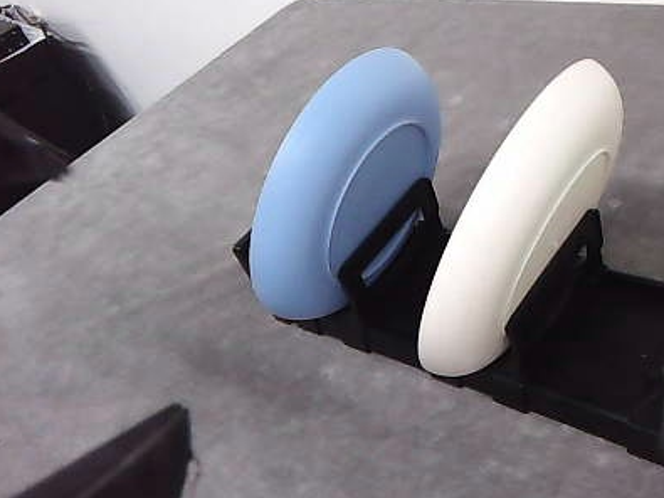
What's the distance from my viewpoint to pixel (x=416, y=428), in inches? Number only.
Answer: 18.8
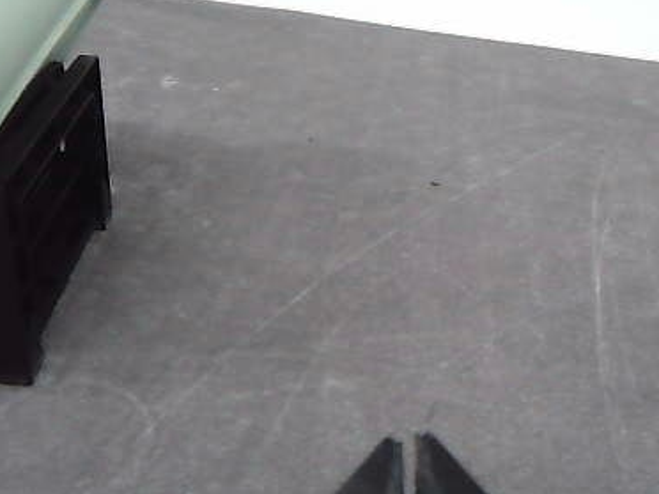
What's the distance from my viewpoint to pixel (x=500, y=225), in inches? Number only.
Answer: 16.3
